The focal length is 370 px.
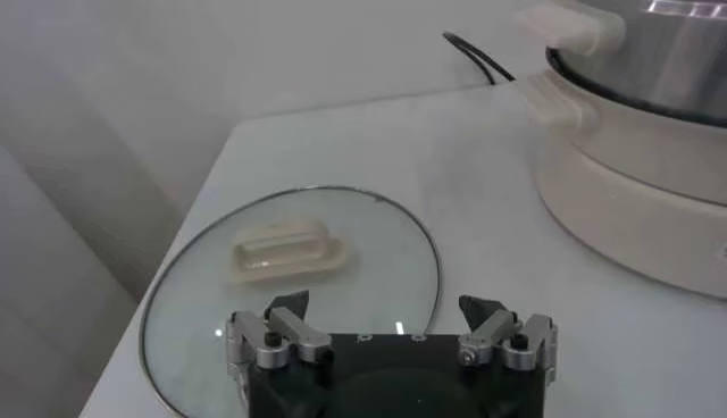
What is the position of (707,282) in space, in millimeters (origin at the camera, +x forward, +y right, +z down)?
(284, 262, 55)

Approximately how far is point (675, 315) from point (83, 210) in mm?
974

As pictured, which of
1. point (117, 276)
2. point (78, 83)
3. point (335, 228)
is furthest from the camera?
point (117, 276)

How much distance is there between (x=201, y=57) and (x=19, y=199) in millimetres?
348

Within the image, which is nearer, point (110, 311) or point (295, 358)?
point (295, 358)

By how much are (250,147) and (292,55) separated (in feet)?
0.538

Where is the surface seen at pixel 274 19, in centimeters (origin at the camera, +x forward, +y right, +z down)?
(56.8, -13.9, -29.1)

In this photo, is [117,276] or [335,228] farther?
[117,276]

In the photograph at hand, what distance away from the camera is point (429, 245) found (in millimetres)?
378

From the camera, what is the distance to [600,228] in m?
0.323

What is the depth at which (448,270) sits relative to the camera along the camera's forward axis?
357 millimetres

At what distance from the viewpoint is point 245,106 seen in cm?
65.4

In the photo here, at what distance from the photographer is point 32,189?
0.581 metres

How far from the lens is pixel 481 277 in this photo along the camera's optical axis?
1.131 feet

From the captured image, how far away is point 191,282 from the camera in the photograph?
38.2 centimetres

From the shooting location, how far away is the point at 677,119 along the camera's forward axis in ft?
0.765

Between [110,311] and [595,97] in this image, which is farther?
[110,311]

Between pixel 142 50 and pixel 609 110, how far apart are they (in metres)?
0.644

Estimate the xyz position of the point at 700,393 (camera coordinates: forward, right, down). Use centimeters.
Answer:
(24.9, 22.5, 12.3)

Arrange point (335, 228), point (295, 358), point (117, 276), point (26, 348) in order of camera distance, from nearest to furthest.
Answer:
point (295, 358)
point (335, 228)
point (26, 348)
point (117, 276)

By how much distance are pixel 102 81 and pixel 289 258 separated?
52.4cm

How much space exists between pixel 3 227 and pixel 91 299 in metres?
0.189

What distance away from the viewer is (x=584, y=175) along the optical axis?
12.58 inches
